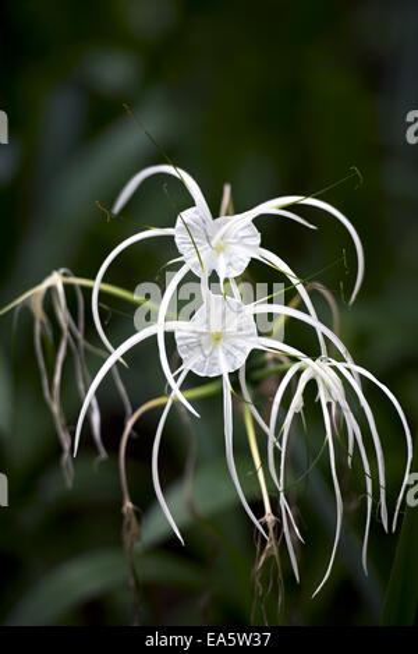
Can I get the width of the flower center cup at (212, 247) in centimetres? Maybe 5.8 cm.
Does the white spider lily flower at (209, 357) fit in 40 cm of space side to side? yes
The white spider lily flower at (209, 357) is how far from the camera in centimetres? It's roughly 81.1 cm from the lens.
Give the true size of the long curved white petal at (335, 481) along its longest axis. Measure in centimetres. My estimate is 14.3 cm.
